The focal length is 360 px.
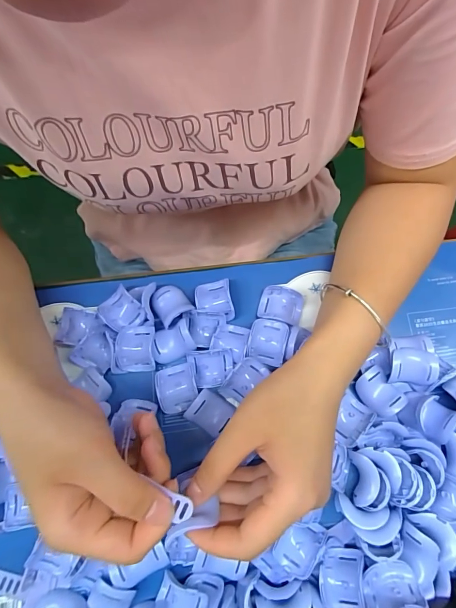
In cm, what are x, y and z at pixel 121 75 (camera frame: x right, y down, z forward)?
(-5.5, -12.5, 20.9)

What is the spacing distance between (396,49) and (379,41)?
0.036 feet

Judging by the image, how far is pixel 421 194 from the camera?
26.2cm

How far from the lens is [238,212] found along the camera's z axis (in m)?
0.393

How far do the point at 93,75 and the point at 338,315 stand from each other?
201 millimetres

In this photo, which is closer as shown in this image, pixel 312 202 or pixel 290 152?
pixel 290 152

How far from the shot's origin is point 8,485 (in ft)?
0.958

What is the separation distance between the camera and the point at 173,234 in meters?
0.414

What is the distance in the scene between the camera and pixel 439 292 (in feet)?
1.012

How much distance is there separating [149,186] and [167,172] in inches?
0.69

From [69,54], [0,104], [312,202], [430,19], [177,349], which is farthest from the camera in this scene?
[312,202]

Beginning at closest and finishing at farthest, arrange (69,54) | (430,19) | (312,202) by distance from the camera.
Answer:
(430,19), (69,54), (312,202)

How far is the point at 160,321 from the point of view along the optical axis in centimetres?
32.2

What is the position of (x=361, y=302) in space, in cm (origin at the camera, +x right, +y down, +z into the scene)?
(9.5, -0.1, 23.8)

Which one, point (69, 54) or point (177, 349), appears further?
point (177, 349)

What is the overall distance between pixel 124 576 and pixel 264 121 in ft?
1.052

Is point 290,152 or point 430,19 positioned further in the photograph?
point 290,152

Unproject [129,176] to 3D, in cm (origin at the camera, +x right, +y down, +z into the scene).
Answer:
(-6.3, -8.6, 25.8)

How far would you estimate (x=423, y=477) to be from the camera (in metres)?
0.238

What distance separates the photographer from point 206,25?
187 millimetres

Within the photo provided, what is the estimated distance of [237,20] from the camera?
0.597 ft

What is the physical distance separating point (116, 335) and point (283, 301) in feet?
0.471
